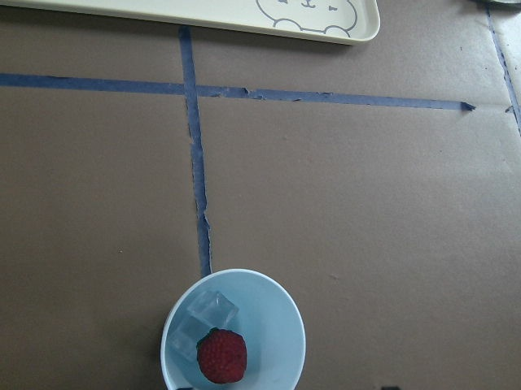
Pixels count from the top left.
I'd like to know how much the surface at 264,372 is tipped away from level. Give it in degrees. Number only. 82
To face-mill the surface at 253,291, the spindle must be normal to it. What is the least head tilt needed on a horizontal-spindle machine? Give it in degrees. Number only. 12
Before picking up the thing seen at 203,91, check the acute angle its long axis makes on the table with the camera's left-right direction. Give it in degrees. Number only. 8
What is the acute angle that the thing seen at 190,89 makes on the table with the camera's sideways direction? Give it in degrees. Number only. 82
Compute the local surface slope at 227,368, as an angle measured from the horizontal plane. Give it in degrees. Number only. 9
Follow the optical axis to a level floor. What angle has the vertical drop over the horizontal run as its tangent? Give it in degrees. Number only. 65
